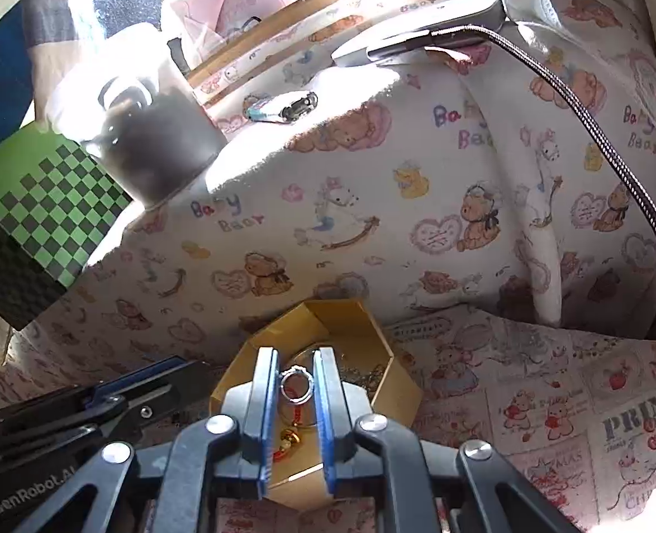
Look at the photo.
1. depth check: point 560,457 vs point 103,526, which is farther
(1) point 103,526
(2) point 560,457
2
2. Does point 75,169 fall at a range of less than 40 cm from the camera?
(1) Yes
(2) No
1
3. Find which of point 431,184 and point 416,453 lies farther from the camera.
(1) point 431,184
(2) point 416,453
1
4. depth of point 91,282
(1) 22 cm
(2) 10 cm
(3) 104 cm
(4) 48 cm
1
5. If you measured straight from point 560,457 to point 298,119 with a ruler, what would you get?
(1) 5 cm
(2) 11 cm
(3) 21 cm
3
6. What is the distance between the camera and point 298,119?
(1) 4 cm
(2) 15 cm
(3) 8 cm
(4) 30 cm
2
